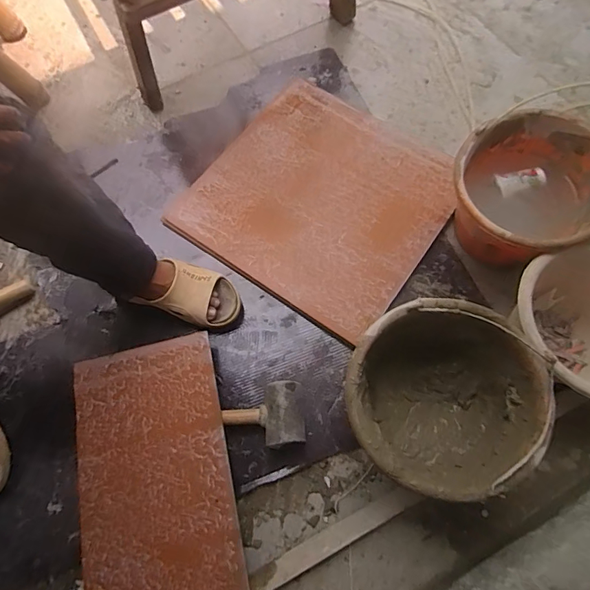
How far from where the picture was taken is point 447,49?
1.122 meters

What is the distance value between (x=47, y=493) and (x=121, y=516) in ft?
0.487

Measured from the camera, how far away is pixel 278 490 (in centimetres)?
73.0

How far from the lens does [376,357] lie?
2.596 ft

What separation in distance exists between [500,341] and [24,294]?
87.9 cm

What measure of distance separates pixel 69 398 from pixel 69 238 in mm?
317

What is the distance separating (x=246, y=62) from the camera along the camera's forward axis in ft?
3.638

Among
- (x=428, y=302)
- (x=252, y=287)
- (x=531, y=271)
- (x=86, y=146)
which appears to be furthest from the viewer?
(x=86, y=146)

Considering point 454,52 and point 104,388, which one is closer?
point 104,388

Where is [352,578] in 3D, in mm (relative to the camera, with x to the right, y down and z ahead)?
(91, 449, 677)

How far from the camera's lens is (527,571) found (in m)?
0.559

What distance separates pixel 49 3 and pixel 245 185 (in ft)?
2.806

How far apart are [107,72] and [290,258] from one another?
28.33 inches

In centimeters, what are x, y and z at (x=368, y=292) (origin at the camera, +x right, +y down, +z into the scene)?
(14.5, -0.5, 83.9)

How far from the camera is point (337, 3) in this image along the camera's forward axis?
1.089 metres

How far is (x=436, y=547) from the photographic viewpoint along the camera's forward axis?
693 mm

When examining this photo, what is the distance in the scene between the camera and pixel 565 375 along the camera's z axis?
2.112 feet

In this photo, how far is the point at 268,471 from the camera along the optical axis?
2.394ft

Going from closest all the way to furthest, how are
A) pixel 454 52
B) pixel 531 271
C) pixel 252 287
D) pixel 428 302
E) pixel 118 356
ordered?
pixel 428 302 < pixel 531 271 < pixel 118 356 < pixel 252 287 < pixel 454 52

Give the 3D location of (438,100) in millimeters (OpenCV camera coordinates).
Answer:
(356, -483, 1062)

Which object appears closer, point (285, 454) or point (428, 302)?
point (428, 302)

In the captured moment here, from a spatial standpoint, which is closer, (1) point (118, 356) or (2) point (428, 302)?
(2) point (428, 302)

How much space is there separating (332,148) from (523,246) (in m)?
0.465
